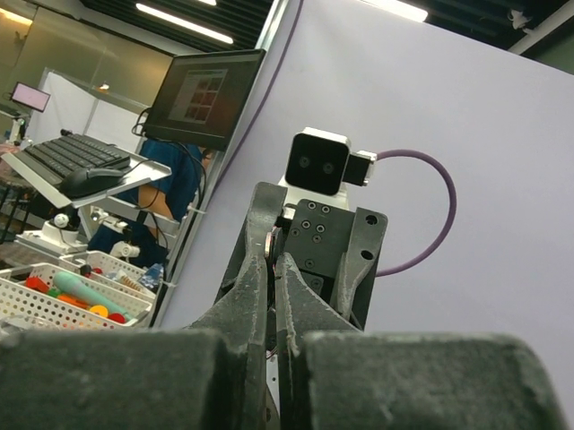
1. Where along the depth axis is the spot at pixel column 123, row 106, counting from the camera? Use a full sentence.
The camera sees the spot at pixel column 123, row 106 at a depth of 4255 millimeters.
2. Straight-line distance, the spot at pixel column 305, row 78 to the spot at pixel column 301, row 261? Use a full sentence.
The straight-line distance between the spot at pixel column 305, row 78 and the spot at pixel column 301, row 261 is 692 millimeters.
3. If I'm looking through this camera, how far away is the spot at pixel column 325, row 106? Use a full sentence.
The spot at pixel column 325, row 106 sits 852 millimeters from the camera.
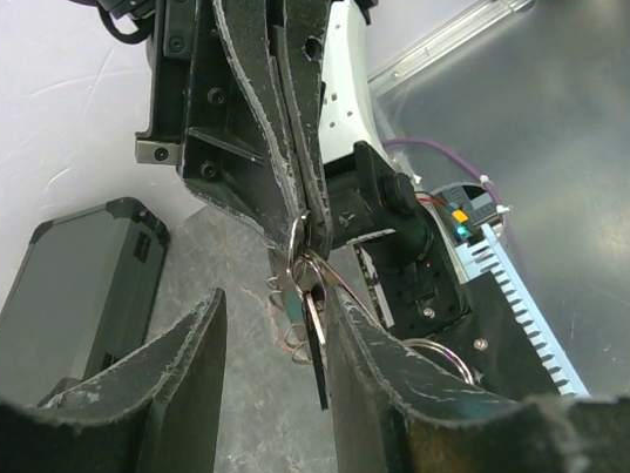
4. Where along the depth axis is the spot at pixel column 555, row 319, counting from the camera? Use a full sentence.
The camera sees the spot at pixel column 555, row 319 at a depth of 422 millimeters.
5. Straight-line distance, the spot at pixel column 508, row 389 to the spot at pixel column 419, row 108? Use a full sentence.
The straight-line distance between the spot at pixel column 508, row 389 and the spot at pixel column 419, row 108 is 361 millimeters.
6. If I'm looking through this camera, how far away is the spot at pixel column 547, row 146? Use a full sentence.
The spot at pixel column 547, row 146 sits 511 millimeters from the camera.
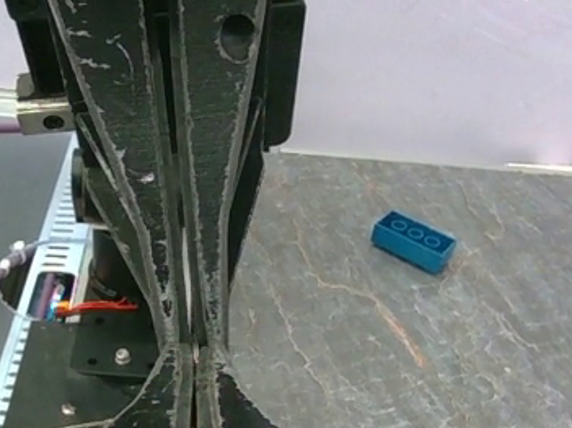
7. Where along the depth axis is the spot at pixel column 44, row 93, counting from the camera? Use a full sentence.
The camera sees the spot at pixel column 44, row 93 at a depth of 196 millimeters.
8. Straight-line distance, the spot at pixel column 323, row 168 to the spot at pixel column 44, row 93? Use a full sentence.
The straight-line distance between the spot at pixel column 323, row 168 and the spot at pixel column 44, row 93 is 544 millimeters.
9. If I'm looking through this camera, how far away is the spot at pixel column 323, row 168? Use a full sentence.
The spot at pixel column 323, row 168 sits 730 millimeters from the camera.
